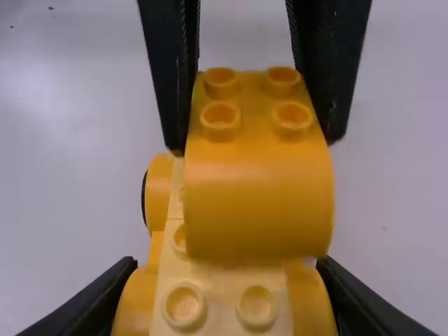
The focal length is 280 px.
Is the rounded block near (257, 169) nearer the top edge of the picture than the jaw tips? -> yes
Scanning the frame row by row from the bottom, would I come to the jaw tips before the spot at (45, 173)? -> yes
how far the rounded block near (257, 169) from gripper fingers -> 0.051 m
